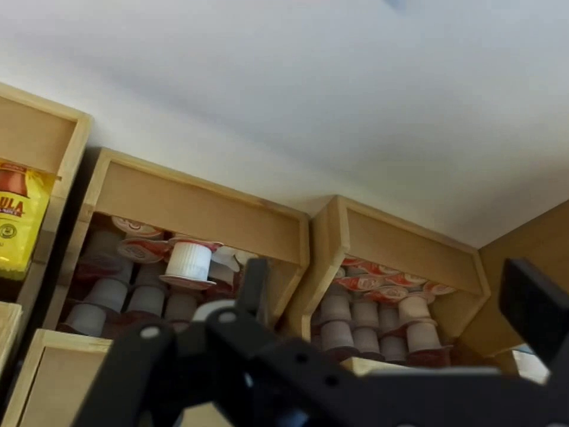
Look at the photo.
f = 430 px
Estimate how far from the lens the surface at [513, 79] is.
25.8 centimeters

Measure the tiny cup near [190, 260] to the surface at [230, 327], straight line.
20.7 centimeters

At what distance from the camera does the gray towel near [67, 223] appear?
not found

